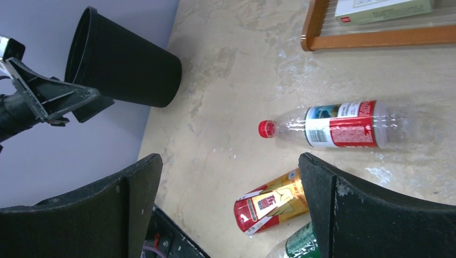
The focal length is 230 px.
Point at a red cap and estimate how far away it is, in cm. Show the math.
Pixel: (266, 127)
Endpoints: (267, 120), (267, 137)
Apparent span = 137 − 120 = 17 px
Actual span ≈ 3.0 cm
Distance = focal length × actual span / apparent span = 230 × 3.0 / 17 = 40.6 cm
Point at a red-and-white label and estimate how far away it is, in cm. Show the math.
Pixel: (339, 127)
Endpoints: (305, 126), (372, 123)
Apparent span = √((372 − 305)² + (126 − 123)²) = 67 px
Actual span ≈ 8.4 cm
Distance = focal length × actual span / apparent span = 230 × 8.4 / 67 = 28.8 cm
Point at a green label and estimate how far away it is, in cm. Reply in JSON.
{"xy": [301, 246], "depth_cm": 30.9}
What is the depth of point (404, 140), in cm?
30.2
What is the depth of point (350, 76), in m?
0.364
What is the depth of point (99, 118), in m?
0.782
